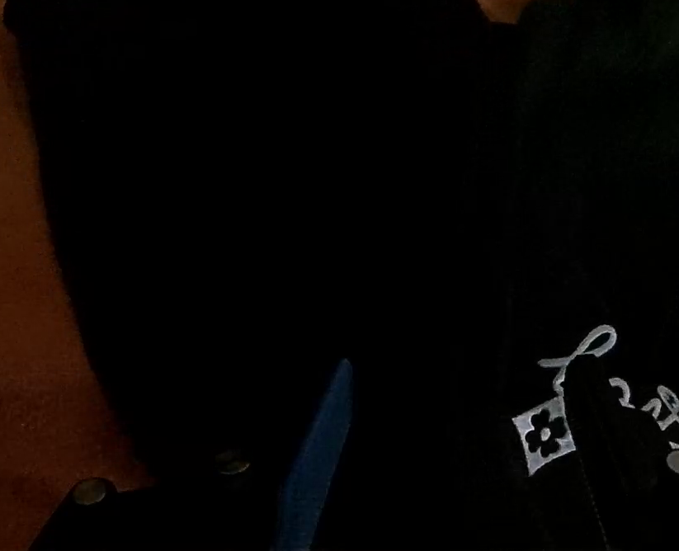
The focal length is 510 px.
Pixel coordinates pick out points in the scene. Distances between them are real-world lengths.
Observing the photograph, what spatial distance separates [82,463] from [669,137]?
28.2cm

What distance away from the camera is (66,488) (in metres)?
0.124

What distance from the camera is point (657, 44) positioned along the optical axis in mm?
227

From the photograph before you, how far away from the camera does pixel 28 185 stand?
14.3 centimetres

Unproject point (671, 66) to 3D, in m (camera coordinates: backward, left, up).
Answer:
(-0.226, -0.184, 0.119)

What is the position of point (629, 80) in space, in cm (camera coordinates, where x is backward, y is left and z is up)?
(-21.3, -14.4, 9.9)

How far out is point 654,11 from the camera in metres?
0.236

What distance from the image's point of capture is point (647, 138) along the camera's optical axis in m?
0.205

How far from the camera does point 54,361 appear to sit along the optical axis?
0.133 meters

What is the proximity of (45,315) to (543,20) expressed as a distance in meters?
0.240

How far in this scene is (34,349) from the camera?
0.434 feet

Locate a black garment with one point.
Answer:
(299, 184)

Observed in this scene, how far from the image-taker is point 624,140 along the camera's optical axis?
20.0 centimetres
